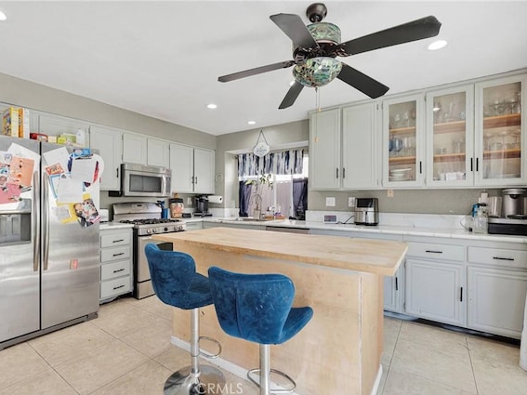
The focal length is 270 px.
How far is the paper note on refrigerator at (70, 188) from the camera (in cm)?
267.0
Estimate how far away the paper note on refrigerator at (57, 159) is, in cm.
260.0
